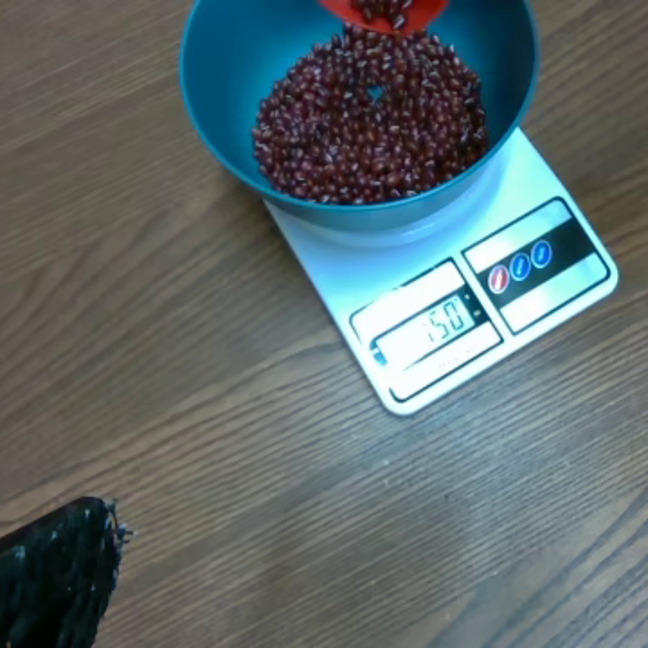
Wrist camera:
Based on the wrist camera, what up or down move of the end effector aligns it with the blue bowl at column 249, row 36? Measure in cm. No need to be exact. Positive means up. 7
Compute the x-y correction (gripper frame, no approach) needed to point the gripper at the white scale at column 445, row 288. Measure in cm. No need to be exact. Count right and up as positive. [2, -5]
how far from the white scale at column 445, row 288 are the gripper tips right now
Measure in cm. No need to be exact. 24
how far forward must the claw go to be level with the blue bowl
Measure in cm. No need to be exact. 28
